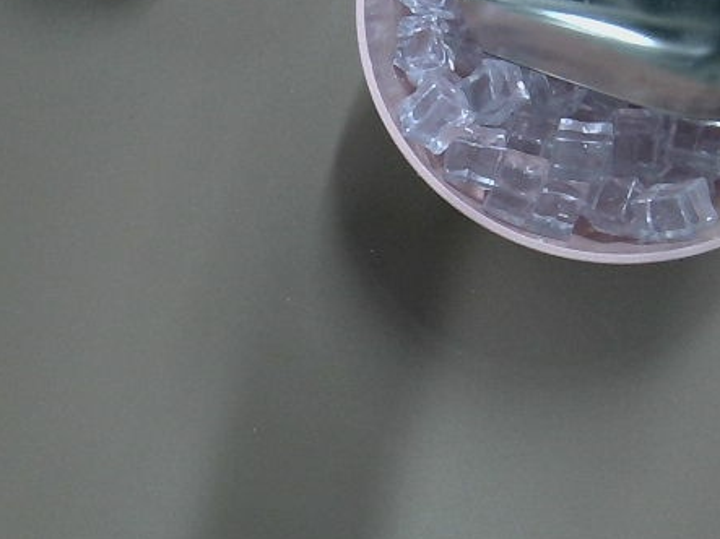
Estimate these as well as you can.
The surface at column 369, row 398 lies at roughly 38 cm from the camera.
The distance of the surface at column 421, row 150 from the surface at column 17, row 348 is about 24 cm.
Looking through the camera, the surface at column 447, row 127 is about 33 cm away.
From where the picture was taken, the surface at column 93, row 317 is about 40 cm away.
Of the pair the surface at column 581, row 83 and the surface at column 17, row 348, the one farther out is the surface at column 17, row 348.
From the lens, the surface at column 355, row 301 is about 39 cm away.
